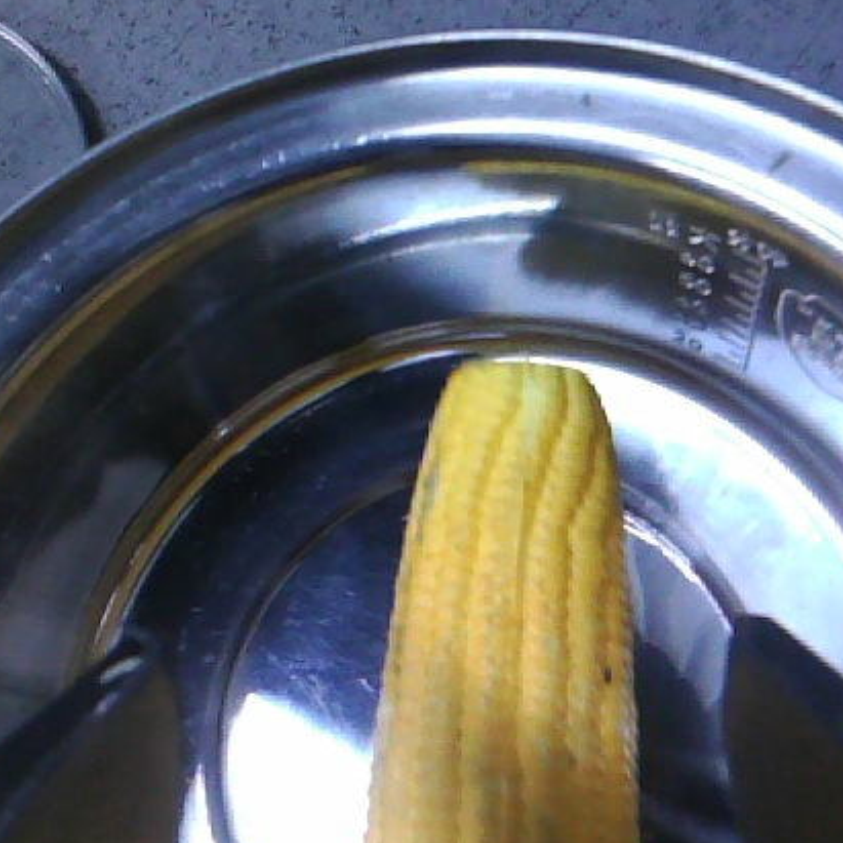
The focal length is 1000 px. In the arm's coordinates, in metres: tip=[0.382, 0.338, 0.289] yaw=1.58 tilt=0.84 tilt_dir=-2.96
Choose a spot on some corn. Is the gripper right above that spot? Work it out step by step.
Corn: pixel (507, 669)
Going straight down, the gripper lands at: (514, 761)
Offset right in the picture: about -0.001 m
Offset up in the picture: about 0.015 m
Picture right, in the arm's axes = (cos(yaw), sin(yaw)) = (cos(1.58), sin(1.58)) = (-0.009, 1.000)
Picture up, in the arm's axes = (-sin(yaw), cos(yaw)) = (-1.000, -0.009)
Move = offset right * picture right + offset up * picture up = -0.001 * (-0.009, 1.000) + 0.015 * (-1.000, -0.009) = (-0.015, -0.001) m
Target = tip + move = (0.382, 0.338) + (-0.015, -0.001) = (0.367, 0.337) m
Distance to move = sqrt((-0.015)^2 + (-0.001)^2) = 0.015 m
Lined up (within 0.02 m)? 0.015 < 0.02, so yes
